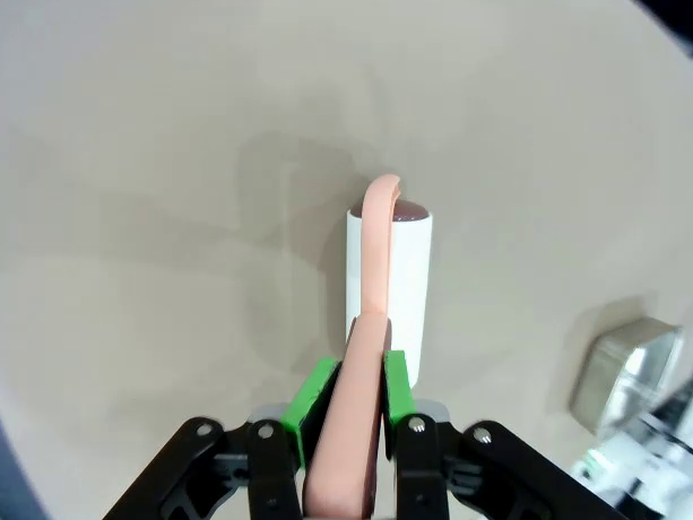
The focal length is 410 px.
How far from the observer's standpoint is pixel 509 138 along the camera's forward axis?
0.259 m

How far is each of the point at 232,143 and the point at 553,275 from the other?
27.5 cm

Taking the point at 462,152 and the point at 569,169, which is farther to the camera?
the point at 569,169

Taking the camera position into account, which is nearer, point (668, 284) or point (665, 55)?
point (665, 55)

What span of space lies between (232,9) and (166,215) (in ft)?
0.350

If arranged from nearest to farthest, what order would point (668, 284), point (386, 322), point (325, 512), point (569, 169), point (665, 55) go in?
point (325, 512) → point (386, 322) → point (569, 169) → point (665, 55) → point (668, 284)

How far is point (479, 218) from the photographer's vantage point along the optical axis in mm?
267

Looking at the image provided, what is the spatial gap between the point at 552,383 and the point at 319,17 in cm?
38.7

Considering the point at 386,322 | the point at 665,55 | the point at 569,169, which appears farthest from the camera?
the point at 665,55

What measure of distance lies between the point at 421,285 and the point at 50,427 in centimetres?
23.6

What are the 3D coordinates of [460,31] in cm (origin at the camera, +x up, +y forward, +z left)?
(14.2, 22.0, -7.0)

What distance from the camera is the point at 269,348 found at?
232 millimetres

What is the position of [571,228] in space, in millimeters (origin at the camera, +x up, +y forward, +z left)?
(27, 314, -192)

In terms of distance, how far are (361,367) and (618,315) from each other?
1.323 ft

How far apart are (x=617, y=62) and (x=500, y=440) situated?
1.192 ft

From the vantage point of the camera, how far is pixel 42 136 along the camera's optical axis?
150 mm

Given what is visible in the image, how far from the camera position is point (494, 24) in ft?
0.750

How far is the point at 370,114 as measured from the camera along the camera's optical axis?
0.215 meters

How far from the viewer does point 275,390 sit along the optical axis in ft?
0.796

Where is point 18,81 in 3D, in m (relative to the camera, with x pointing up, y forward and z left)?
(0.085, 0.136, 0.155)

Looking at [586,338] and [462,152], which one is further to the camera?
[586,338]

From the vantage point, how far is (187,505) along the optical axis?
0.288ft

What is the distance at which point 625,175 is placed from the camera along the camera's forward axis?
0.333 metres
